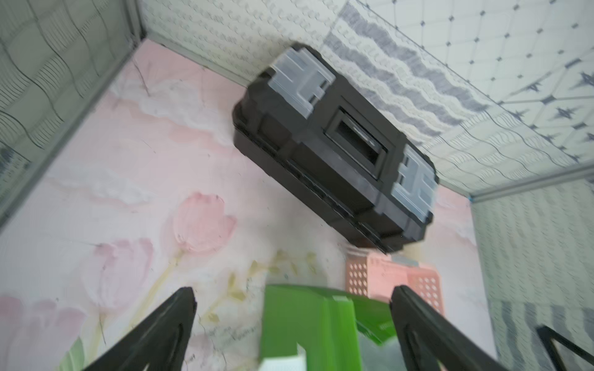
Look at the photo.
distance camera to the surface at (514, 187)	72.0cm
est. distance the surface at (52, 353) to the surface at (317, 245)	43.3cm
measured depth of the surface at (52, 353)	27.7cm
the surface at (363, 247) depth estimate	48.6cm
